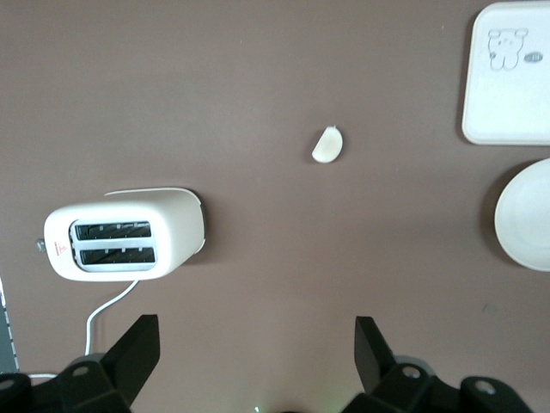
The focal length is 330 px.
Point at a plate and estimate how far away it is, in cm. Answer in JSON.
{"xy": [522, 212], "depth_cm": 58.7}
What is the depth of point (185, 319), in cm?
70.8
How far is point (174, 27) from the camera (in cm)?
60.3
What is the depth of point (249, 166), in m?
0.63
